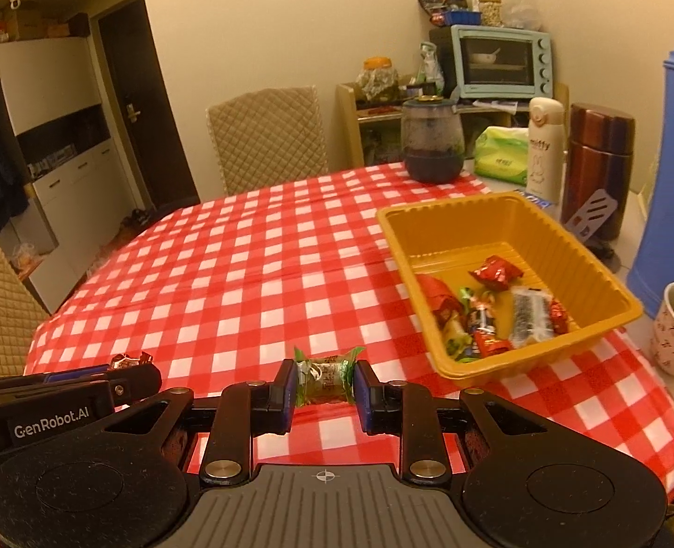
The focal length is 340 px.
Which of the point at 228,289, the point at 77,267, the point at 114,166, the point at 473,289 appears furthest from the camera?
the point at 114,166

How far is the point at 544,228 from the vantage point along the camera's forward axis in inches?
14.85

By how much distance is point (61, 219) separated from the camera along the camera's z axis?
1872 mm

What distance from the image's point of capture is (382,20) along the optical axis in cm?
120.8

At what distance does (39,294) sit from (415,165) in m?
2.260

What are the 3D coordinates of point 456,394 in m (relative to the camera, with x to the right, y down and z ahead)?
(0.105, 0.104, 0.280)

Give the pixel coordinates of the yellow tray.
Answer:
[424,223]

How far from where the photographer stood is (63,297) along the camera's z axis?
1832mm

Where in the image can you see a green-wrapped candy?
(326, 375)

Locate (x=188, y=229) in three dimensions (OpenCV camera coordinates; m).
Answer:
(-0.303, -0.093, 0.668)

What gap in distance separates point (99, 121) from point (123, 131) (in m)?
0.285

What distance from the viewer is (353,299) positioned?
41.2cm

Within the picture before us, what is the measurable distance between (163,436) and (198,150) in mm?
1626

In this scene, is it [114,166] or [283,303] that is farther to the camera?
[114,166]

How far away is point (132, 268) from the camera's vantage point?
1.900 ft

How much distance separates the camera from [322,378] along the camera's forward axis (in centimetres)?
13.1

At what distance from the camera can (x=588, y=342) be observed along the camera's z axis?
0.262 m

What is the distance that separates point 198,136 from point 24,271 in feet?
4.972

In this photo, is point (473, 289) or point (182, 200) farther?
point (182, 200)
